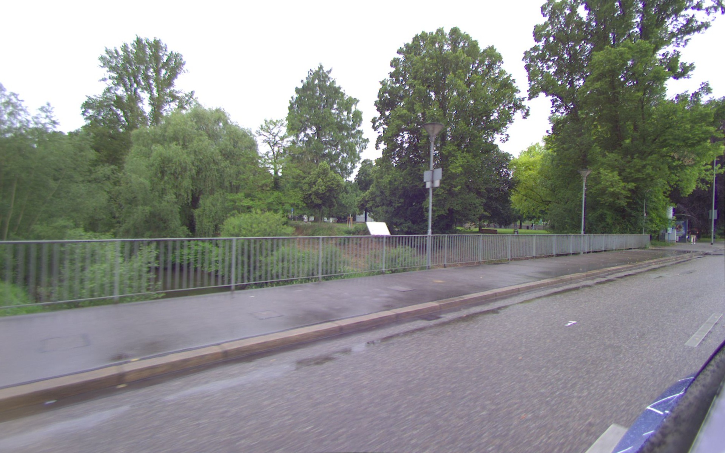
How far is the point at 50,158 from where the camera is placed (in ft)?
93.0

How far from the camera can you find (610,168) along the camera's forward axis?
2524cm

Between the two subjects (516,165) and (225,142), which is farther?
(225,142)

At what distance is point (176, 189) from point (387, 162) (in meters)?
27.6

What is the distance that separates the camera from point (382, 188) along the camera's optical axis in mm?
41191

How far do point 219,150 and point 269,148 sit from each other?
269 inches

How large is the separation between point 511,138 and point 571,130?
5.18 m

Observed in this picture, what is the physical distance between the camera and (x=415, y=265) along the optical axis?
10.8 meters

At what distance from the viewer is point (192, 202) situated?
54382mm

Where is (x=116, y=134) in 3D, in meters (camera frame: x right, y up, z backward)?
(-43.44, 15.12, -67.38)

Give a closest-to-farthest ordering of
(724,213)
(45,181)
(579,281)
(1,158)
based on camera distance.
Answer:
(579,281), (1,158), (45,181), (724,213)

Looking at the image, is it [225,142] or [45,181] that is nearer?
[45,181]

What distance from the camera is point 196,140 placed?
4974 centimetres

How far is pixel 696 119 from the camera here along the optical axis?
24105mm

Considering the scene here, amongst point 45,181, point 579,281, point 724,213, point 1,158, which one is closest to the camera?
point 579,281

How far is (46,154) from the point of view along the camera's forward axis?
92.1ft

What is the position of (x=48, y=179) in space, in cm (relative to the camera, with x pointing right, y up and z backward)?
(-2585, 348, -3138)

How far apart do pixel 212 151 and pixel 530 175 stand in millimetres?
40924

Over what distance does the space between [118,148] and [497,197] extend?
71.2 m

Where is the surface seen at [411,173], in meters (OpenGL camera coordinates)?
(5.13, 4.46, -35.92)

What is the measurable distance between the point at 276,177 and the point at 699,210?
2019 inches

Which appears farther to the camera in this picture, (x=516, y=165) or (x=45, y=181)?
(x=516, y=165)

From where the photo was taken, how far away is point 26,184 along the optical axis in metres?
27.9
